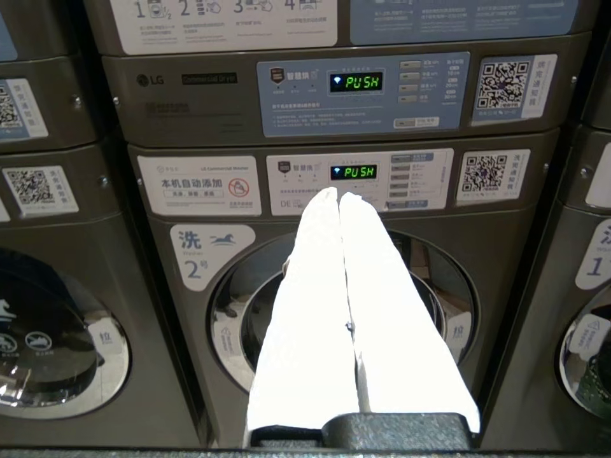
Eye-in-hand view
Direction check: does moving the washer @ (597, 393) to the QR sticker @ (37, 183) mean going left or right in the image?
Left
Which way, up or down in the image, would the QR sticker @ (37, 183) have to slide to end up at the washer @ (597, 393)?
Down
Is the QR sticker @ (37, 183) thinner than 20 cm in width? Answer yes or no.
Yes
